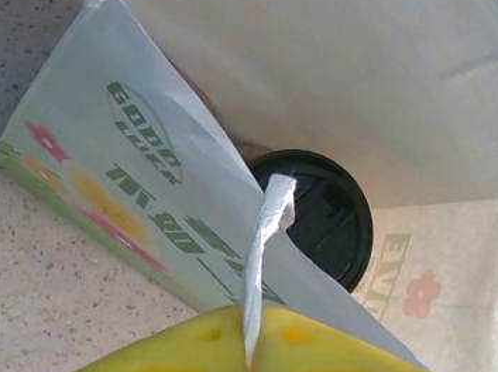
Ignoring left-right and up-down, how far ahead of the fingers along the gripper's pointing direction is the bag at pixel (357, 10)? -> Around 175 mm.
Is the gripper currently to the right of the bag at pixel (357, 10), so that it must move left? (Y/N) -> N.
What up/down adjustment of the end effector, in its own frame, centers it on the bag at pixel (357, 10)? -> 12 mm up.
